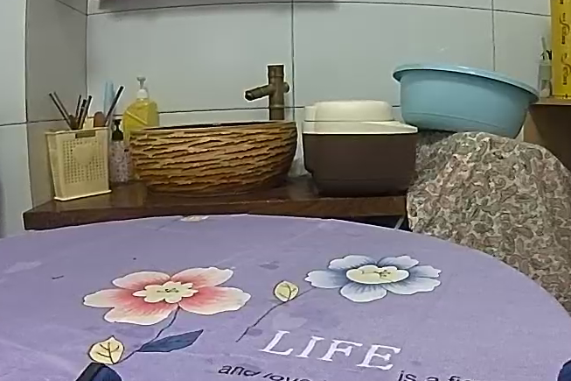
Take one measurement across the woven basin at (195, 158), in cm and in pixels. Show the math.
True size ≈ 13.5 cm
Opposite edges: (212, 124), (216, 192)
Size in the image = √((216 - 212)² + (192 - 124)²) = 68 px
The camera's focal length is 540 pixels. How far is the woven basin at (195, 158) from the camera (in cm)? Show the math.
Depth = focal length × true size / size in the image = 540 × 13.5 / 68 = 107.2 cm
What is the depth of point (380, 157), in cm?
102.7
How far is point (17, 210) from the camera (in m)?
1.02
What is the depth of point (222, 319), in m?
0.45
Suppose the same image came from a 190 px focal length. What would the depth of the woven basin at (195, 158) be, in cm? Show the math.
Depth = focal length × true size / size in the image = 190 × 13.5 / 68 = 37.7 cm
